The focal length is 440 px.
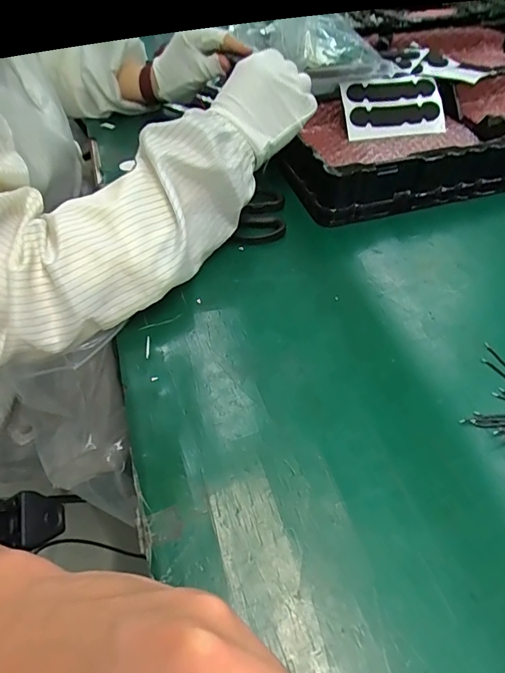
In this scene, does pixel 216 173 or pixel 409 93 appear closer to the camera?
pixel 216 173

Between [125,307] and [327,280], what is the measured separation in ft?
0.594

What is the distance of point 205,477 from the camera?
0.946 feet

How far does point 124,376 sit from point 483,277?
33.4cm

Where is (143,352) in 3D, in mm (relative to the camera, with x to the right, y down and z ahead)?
(-86, 13, 352)

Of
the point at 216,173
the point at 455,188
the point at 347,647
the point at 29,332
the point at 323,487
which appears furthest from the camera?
the point at 455,188

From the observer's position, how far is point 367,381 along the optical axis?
33.9 cm

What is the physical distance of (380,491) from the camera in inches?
11.26

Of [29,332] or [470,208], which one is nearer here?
[29,332]

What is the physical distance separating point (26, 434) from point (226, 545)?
1.291 ft

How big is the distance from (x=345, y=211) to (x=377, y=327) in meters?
0.146

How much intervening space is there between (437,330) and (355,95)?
325 mm

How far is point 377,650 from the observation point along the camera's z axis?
230 mm

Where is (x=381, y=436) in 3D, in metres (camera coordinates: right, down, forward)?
(0.090, 0.070, 0.311)

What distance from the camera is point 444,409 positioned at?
1.060ft

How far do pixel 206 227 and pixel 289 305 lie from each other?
0.341 ft

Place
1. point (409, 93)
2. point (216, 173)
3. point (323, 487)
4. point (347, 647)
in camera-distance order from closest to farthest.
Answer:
point (347, 647)
point (323, 487)
point (216, 173)
point (409, 93)

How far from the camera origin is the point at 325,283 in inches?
16.05

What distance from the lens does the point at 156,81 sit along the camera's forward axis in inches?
22.40

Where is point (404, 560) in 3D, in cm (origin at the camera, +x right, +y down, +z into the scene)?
(8.9, 13.1, 25.9)

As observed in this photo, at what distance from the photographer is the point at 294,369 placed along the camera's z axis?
34.7 cm

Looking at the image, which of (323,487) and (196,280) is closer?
(323,487)

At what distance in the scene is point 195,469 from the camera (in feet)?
0.959
